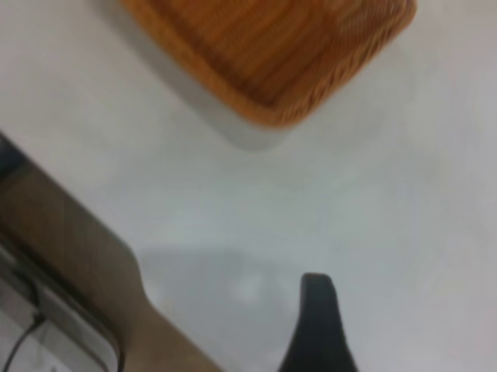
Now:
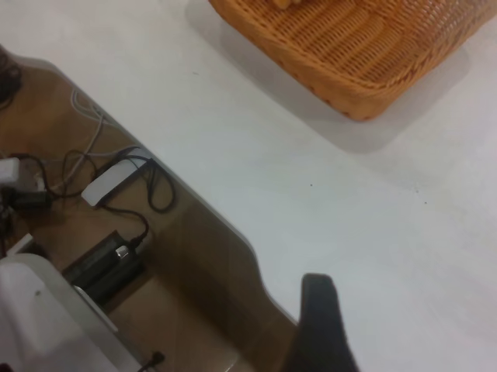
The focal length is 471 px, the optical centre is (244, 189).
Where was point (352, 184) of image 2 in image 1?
[242, 185]
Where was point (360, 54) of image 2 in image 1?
[264, 29]
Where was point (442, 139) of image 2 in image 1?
[333, 138]
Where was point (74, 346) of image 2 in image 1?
out of view
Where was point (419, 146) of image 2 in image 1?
[311, 145]
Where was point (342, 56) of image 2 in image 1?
[243, 30]
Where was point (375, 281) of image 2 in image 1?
[253, 287]
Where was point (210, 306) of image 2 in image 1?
hidden
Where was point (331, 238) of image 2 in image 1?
[216, 244]
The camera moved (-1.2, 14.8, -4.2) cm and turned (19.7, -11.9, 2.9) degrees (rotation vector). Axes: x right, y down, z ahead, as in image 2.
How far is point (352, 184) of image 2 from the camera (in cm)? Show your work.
Match in image 1: (242, 185)
Lens distortion: small
Without the rotation = (242, 185) rotated by (-19.7, 11.9, -2.9) degrees = (349, 353)
Parallax in y = 353 - 184 = 169 px
Pixels from centre = 353 - 189 = 164 px
Depth = (focal length * move down - pixels from centre * move ahead) / parallax = (471 * 14.8 - 164 * (-4.2)) / 169 = (6970.8 - (-688.8)) / 169 = 7659.6 / 169 = 45.3 cm
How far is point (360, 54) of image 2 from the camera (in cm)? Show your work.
Match in image 1: (264, 29)
Lens distortion: small
Without the rotation = (264, 29) rotated by (-19.7, 11.9, -2.9) degrees = (357, 192)
Parallax in y = 192 - 54 = 138 px
Pixels from centre = 192 - 189 = 3 px
Depth = (focal length * move down - pixels from centre * move ahead) / parallax = (471 * 14.8 - 3 * (-4.2)) / 138 = (6970.8 - (-12.6)) / 138 = 6983.4 / 138 = 50.6 cm
